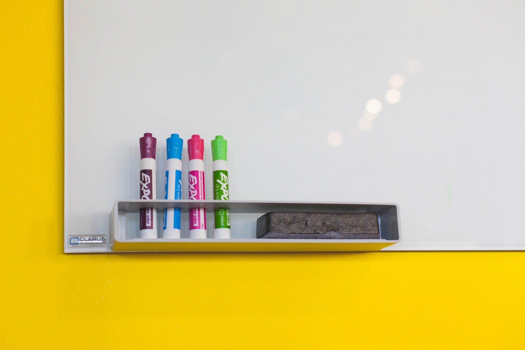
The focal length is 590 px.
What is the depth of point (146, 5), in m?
0.775
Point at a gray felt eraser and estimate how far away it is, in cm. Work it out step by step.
Pixel: (318, 226)
Edges: (257, 225), (378, 226)
Size in the image = sqrt((378 - 257)^2 + (226 - 225)^2) = 121 px
Physical size ≈ 13.7 cm
Depth = focal length * physical size / size in the image = 590 * 13.7 / 121 = 66.8 cm
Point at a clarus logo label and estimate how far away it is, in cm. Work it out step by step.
Pixel: (87, 241)
Edges: (69, 242), (106, 240)
Size in the image = sqrt((106 - 69)^2 + (242 - 240)^2) = 37 px
Physical size ≈ 4.3 cm
Depth = focal length * physical size / size in the image = 590 * 4.3 / 37 = 68.6 cm
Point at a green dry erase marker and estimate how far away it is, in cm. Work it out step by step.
Pixel: (221, 186)
Edges: (219, 135), (222, 237)
Size in the image = sqrt((222 - 219)^2 + (237 - 135)^2) = 102 px
Physical size ≈ 11.9 cm
Depth = focal length * physical size / size in the image = 590 * 11.9 / 102 = 68.8 cm
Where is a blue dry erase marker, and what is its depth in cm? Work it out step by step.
Pixel: (173, 186)
Edges: (171, 237), (174, 133)
Size in the image = sqrt((174 - 171)^2 + (237 - 133)^2) = 104 px
Physical size ≈ 12.0 cm
Depth = focal length * physical size / size in the image = 590 * 12.0 / 104 = 68.1 cm
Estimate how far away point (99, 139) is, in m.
0.725
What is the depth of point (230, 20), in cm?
79.1
